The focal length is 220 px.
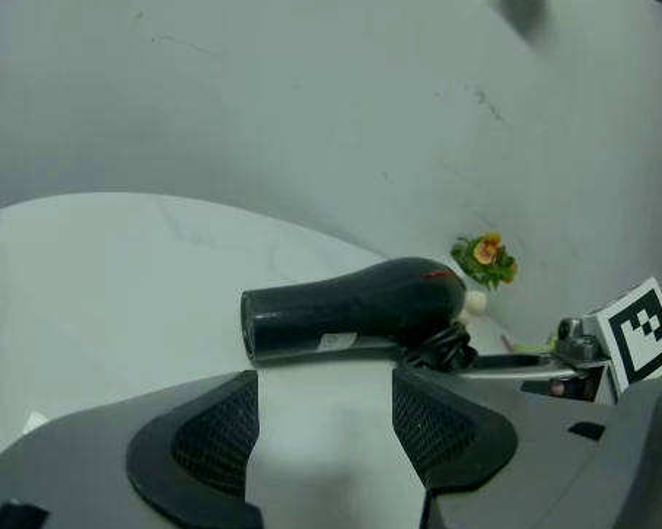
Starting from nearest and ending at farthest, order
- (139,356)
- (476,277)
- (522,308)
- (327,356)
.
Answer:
(139,356) < (327,356) < (476,277) < (522,308)

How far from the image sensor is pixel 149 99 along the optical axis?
23.9cm

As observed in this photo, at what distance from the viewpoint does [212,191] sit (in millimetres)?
333

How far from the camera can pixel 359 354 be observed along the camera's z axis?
0.205 meters

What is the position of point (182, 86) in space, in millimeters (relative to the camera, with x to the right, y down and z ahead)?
(-220, -271, 238)

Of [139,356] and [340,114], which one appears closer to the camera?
[139,356]

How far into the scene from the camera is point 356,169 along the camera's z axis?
0.321m

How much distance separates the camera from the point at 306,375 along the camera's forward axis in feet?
0.535

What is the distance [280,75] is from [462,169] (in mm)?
311

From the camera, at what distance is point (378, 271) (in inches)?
7.28

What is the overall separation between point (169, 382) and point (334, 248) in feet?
0.922

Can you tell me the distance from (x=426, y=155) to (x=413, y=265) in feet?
0.715

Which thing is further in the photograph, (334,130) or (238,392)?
(334,130)

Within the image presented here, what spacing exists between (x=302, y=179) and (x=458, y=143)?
0.253 metres

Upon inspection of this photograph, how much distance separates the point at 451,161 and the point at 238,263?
344 mm

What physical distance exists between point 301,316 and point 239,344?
0.057 meters

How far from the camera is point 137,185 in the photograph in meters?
0.316

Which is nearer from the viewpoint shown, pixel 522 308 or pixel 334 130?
pixel 334 130

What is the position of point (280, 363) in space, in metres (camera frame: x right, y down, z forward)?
(-0.039, 0.077, 0.159)

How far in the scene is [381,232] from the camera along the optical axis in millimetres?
378

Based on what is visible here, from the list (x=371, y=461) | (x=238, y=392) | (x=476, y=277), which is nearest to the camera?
(x=238, y=392)

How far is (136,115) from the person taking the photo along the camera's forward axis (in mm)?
249

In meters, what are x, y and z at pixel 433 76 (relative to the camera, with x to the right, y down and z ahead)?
(0.149, -0.268, 0.242)
